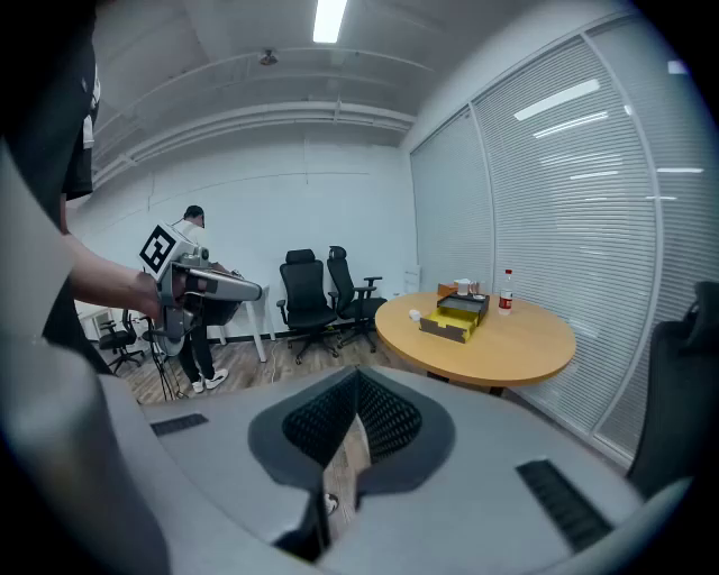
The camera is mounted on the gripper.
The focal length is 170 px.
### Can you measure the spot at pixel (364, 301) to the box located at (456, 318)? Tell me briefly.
Around 1.30 m, point to point.

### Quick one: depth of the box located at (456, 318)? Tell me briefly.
About 0.73 m.

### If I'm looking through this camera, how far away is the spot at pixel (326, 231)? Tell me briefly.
About 2.09 m.

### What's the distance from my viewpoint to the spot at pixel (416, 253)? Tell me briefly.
Roughly 2.20 m from the viewpoint.

